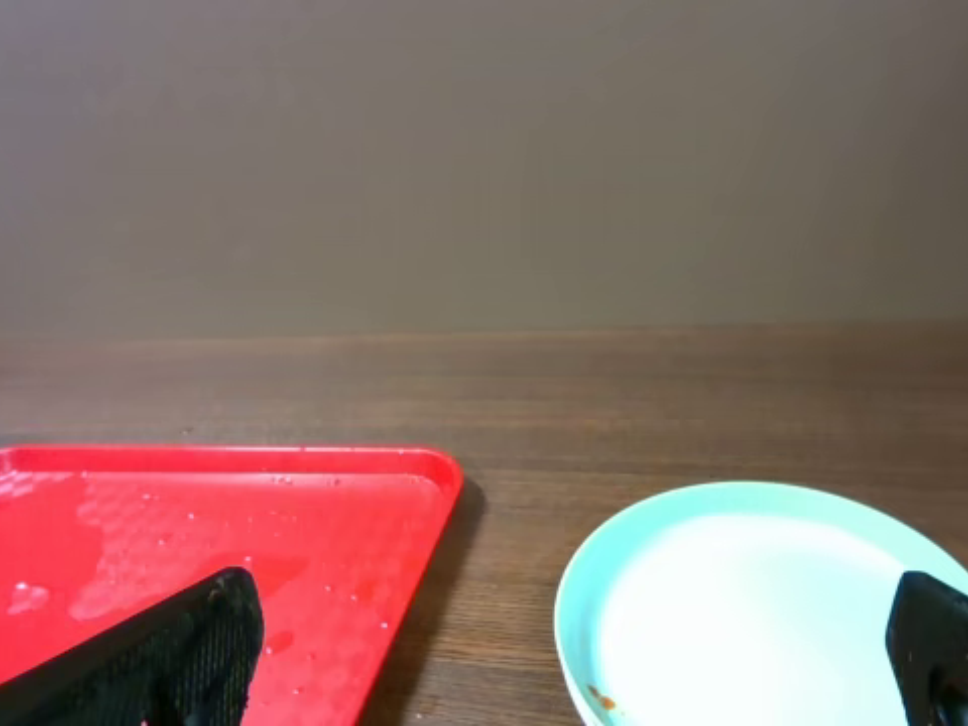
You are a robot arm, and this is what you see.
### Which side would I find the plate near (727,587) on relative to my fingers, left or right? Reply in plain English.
The plate near (727,587) lies to the gripper's right.

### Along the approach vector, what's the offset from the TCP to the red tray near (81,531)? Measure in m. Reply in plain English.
The approach-axis offset between the TCP and the red tray near (81,531) is 0.253m.

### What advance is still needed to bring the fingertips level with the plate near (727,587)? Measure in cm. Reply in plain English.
Moving straight along its axis, the tool tip reaches the level of the plate near (727,587) after 17.2cm.

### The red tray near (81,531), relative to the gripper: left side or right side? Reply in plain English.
With respect to the fingers, the red tray near (81,531) is located on the left.

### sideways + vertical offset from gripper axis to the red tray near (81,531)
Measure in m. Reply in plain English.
To center the red tray near (81,531) on the tool axis, the gripper moves 0.313m to the left and 0.197m down.

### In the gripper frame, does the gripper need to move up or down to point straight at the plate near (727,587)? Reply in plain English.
In the end effector's frame, the vertical direction toward the plate near (727,587) is down.

